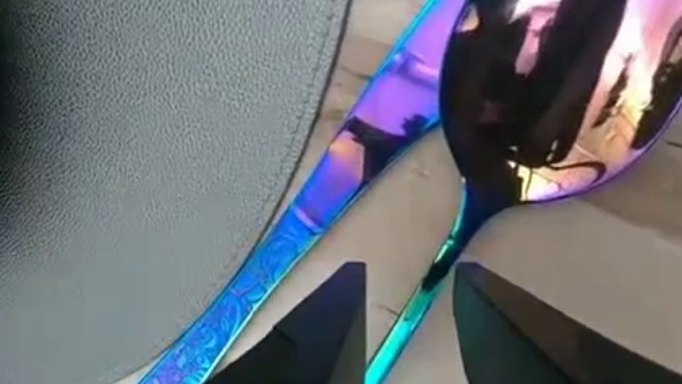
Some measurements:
Question: Which way should you move, and how far in each direction, so you point directly at the blue knife at <321, 224>? I need it in cm. Roughly is fine.
Answer: 2 centimeters left and 0 centimeters up.

Question: In the wrist cam, what up/down offset separates the end effector's pointing axis from the spoon at <575, 51>? I need it in cm. Roughly is fine.
Answer: 5 centimeters up.

Question: Sideways adjustment for the spoon at <575, 51>? I need it in cm. Roughly is fine.
Answer: 3 centimeters right.

Question: Determine the axial distance between the fingertips and the blue knife at <321, 224>. I need it in cm. Roughly is fine.
Answer: 3 centimeters.

